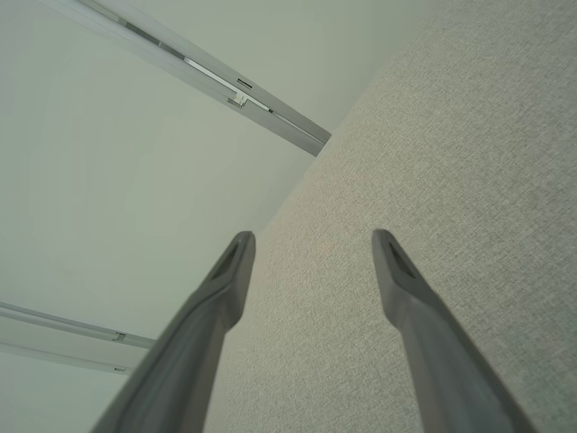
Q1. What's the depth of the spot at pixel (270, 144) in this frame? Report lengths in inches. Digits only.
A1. 26.8

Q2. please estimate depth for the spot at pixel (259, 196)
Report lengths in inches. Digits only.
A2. 29.9

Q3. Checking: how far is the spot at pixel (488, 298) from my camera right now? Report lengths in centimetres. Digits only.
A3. 14.4

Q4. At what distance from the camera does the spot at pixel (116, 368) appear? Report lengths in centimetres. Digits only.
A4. 93.7

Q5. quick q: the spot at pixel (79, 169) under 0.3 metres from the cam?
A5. No.

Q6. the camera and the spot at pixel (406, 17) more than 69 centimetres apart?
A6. No.

